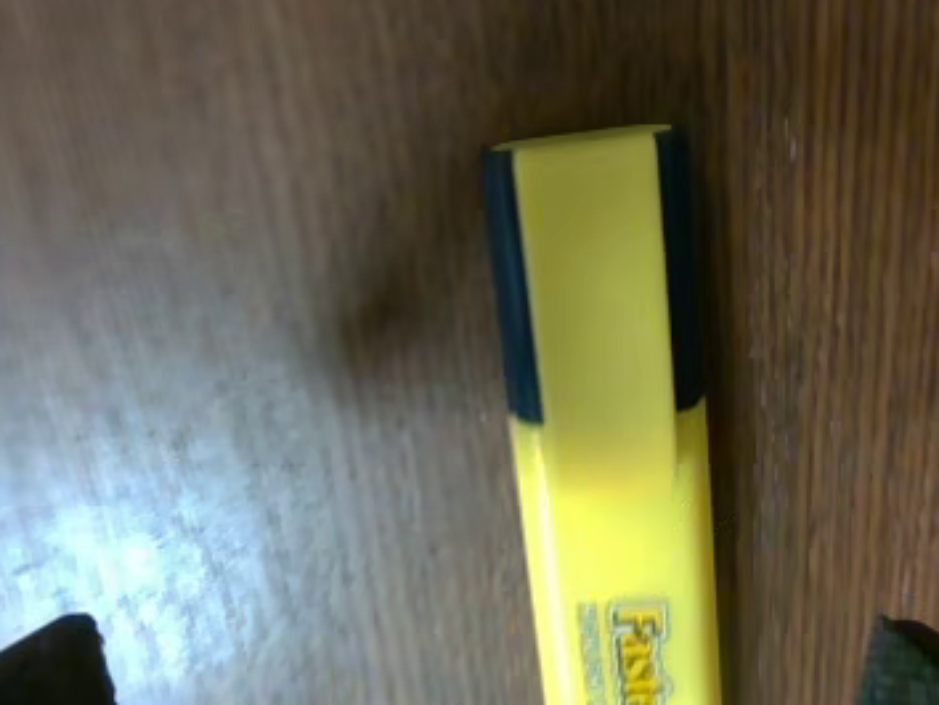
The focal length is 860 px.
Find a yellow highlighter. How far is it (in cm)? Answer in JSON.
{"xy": [614, 507], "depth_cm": 11.0}
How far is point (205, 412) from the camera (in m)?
0.13
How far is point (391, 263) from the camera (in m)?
0.12
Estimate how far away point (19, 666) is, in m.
0.08
